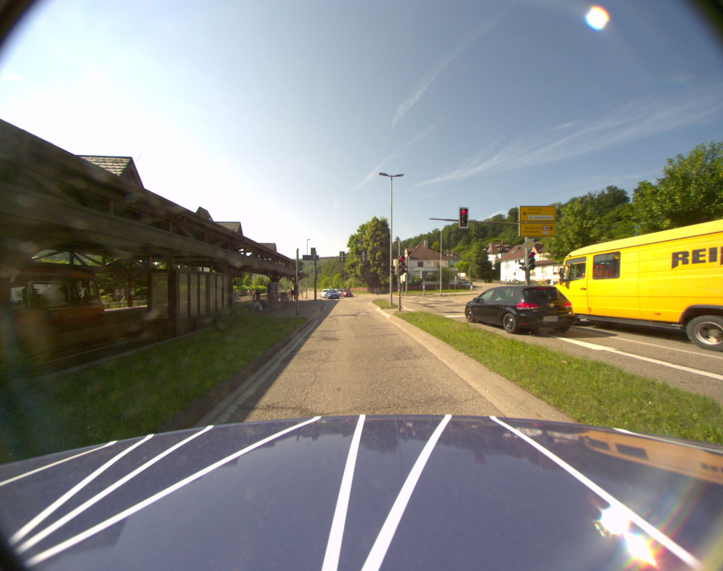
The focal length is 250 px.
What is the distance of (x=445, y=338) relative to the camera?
6.84 m

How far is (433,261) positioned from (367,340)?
57.2 m

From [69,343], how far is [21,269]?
8.18 metres

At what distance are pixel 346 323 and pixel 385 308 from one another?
6.49 metres

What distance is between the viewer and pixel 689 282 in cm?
562

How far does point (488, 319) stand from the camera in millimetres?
8677

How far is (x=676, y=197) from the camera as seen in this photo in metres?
12.6

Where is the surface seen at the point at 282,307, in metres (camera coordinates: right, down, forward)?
(-6.40, 1.57, 20.25)

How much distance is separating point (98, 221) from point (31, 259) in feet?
6.91

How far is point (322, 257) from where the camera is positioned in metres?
31.2

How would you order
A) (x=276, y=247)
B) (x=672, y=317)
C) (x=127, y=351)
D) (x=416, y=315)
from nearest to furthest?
1. (x=672, y=317)
2. (x=127, y=351)
3. (x=416, y=315)
4. (x=276, y=247)

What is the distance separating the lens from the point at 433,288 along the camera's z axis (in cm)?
5241

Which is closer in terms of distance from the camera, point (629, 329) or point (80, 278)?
point (629, 329)

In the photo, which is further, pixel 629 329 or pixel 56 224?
pixel 629 329

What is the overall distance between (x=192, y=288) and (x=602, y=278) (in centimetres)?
1348

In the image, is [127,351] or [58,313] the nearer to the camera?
[127,351]

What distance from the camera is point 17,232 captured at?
4.60 meters

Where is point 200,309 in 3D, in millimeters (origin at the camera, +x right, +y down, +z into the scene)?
(-6106, 780, 9572)

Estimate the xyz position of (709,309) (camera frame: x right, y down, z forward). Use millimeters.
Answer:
(7252, 453, 5311)

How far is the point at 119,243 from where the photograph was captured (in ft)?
18.1

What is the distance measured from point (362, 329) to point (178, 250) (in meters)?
6.53

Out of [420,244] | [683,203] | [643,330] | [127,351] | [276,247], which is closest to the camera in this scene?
[643,330]

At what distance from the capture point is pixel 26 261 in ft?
17.8
